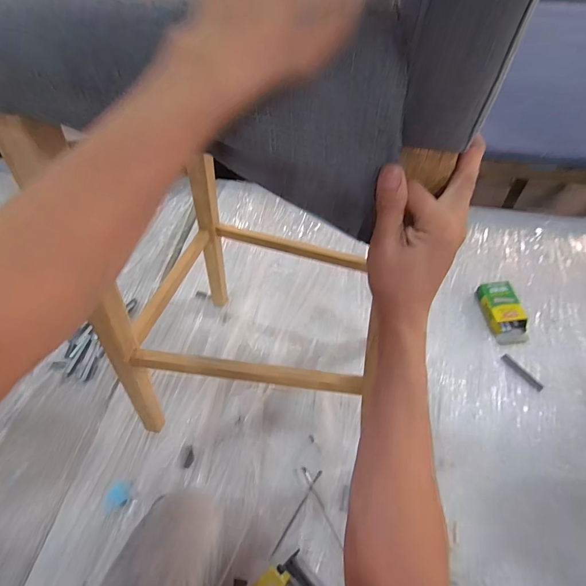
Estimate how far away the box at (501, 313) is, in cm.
93.9
